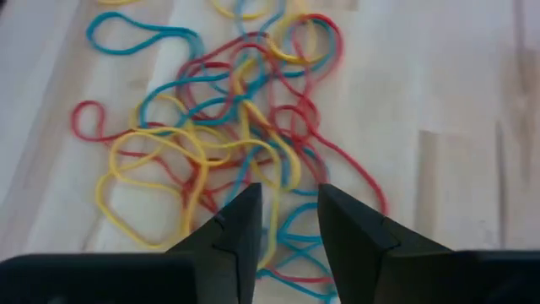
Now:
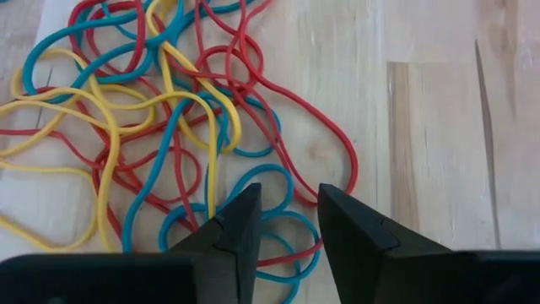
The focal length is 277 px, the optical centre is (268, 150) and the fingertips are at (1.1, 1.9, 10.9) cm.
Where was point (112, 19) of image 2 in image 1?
[208, 77]
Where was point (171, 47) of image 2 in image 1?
[251, 104]
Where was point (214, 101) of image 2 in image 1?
[279, 149]
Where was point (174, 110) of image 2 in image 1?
[248, 152]
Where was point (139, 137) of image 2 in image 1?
[219, 169]
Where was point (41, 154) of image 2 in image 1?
[145, 172]
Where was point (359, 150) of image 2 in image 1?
[390, 200]
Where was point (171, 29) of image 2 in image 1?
[251, 88]
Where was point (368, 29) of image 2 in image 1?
[406, 103]
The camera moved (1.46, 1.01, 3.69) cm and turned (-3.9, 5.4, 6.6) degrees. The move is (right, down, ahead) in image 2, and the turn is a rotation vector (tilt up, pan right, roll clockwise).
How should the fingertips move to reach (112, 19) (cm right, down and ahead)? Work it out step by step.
In image 1: (208, 77)
Lens distortion: small
Corrected for the turn = (208, 77) rotated by (3.9, -5.4, -6.6) degrees = (169, 64)
Disparity in x = 169 − 112 = 57 px
Pixels from centre = 169 − 268 = -99 px
Depth = (focal length × move right − pixels from centre × move ahead) ÷ disparity = (277 × 1.46 − (-99) × 3.69) ÷ 57 = (404.42 − (-365.31)) ÷ 57 = 769.73 ÷ 57 = 13.5 cm
Right of the camera ≈ -7.7 cm
Down from the camera ≈ -6.5 cm
From the fingertips = (right, down, depth) − fingertips = (-7.7, -6.5, 13.5) − (1.1, 1.9, 10.9) = (-8.8, -8.4, 2.6) cm
Between the fingers? no
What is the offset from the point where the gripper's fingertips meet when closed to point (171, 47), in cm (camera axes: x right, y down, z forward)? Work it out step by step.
In image 1: (251, 104)
Lens distortion: small
Corrected for the turn = (251, 104) rotated by (3.9, -5.4, -6.6) degrees = (218, 88)
Disparity in x = 218 − 171 = 47 px
Pixels from centre = 218 − 268 = -50 px
Depth = (focal length × move right − pixels from centre × move ahead) ÷ disparity = (277 × 1.46 − (-50) × 3.69) ÷ 47 = (404.42 − (-184.5)) ÷ 47 = 588.92 ÷ 47 = 12.5 cm
Right of the camera = (x − centre x) × depth ÷ focal length = (171 − 268) × 12.5 ÷ 277 = -4.4 cm
Down from the camera = (y − centre y) × depth ÷ focal length = (47 − 150) × 12.5 ÷ 277 = -4.6 cm
From the fingertips = (right, down, depth) − fingertips = (-4.4, -4.6, 12.5) − (1.1, 1.9, 10.9) = (-5.5, -6.5, 1.6) cm
Between the fingers? no
